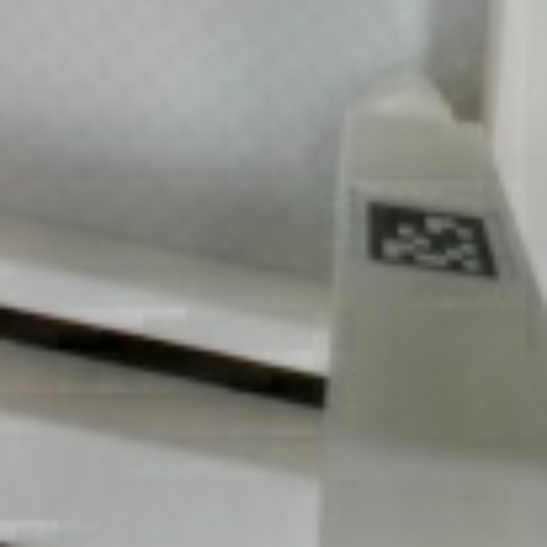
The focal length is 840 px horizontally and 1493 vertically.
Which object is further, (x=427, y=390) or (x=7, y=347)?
(x=7, y=347)

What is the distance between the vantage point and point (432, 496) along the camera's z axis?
3.50 inches

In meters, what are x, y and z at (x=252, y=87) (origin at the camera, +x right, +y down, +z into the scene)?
(-0.006, -0.028, 0.225)

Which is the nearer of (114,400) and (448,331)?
(448,331)

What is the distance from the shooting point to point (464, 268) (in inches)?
4.99

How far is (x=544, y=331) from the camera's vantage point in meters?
0.11

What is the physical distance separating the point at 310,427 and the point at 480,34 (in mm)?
73

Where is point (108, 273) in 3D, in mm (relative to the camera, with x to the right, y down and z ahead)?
(-42, 0, 215)

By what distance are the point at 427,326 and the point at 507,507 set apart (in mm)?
26

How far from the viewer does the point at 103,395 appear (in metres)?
0.23

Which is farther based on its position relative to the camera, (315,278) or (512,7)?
(315,278)

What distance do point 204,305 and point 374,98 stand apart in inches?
2.11

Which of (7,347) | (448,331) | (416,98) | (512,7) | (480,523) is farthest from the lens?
(7,347)

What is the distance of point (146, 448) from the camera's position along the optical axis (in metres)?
0.21

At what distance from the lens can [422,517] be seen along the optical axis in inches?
3.52

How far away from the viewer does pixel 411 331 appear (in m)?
0.11

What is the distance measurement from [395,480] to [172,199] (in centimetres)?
15.0

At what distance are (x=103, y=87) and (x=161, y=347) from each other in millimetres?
43

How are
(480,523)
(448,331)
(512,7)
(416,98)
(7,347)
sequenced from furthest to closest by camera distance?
1. (7,347)
2. (416,98)
3. (512,7)
4. (448,331)
5. (480,523)

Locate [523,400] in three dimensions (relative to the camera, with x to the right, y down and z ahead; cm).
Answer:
(3.0, 0.9, 9.8)

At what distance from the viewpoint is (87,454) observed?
216 mm

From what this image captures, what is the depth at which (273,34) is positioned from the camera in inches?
8.74

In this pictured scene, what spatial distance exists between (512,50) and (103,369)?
0.12m
